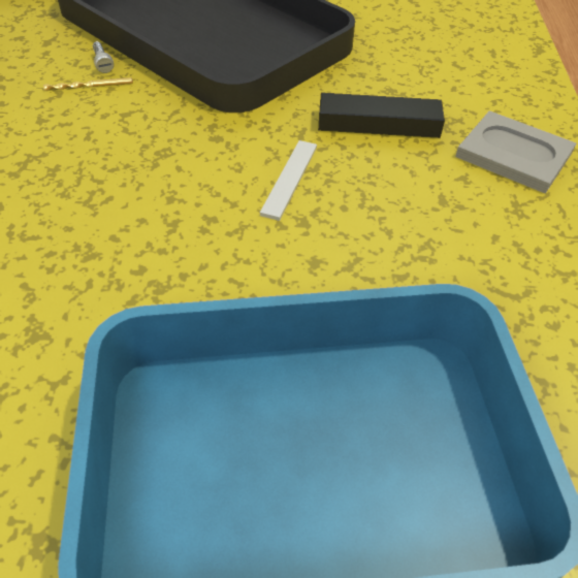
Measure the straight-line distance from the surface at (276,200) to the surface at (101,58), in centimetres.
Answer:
21.6 centimeters
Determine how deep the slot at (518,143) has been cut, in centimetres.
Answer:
0.4 centimeters
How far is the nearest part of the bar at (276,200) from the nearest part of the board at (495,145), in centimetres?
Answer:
10.2 centimeters
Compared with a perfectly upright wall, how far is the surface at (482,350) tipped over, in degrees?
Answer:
0°
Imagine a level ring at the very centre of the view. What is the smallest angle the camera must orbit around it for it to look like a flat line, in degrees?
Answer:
50°
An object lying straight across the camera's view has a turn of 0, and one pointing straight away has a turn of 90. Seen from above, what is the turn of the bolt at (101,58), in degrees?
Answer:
67°
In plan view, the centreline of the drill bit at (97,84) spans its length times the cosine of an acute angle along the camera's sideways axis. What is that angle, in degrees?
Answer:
10°
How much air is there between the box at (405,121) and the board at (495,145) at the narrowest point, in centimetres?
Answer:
1.9 centimeters
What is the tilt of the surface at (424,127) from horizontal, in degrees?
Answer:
90°
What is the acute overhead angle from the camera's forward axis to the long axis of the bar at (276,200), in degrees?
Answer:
18°
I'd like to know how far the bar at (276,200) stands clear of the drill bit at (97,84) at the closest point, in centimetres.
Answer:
15.6 centimeters
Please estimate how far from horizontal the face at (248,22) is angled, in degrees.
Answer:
0°
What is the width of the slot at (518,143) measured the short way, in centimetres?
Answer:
2.8 centimeters
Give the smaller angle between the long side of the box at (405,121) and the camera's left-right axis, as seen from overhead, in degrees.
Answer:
4°
